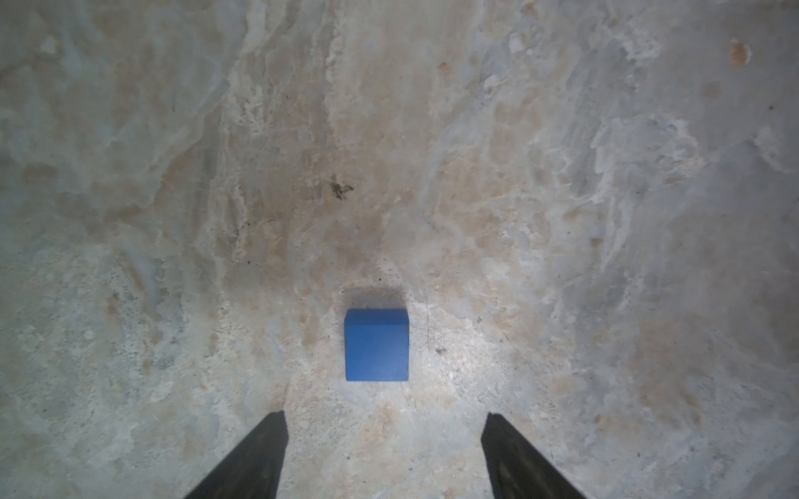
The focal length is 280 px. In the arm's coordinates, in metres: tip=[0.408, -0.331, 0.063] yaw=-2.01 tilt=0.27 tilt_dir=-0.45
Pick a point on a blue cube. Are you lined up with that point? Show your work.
Blue cube: pixel (377, 345)
Spot straight below the gripper: (382, 365)
Error right in the picture ≈ -0.002 m
Error up in the picture ≈ 0.010 m
Picture right, in the arm's axes = (cos(yaw), sin(yaw)) = (cos(-2.01), sin(-2.01)) = (-0.425, -0.905)
Picture up, in the arm's axes = (-sin(yaw), cos(yaw)) = (0.905, -0.425)
Move = error right × picture right + error up × picture up = -0.002 × (-0.425, -0.905) + 0.010 × (0.905, -0.425) = (0.010, -0.002) m
Goal = tip + move = (0.408, -0.331) + (0.010, -0.002) = (0.418, -0.333) m
Length of the move = √(0.010² + (-0.002)²) = 0.010 m
Lined up (within 0.02 m)? 0.010 < 0.02, so yes
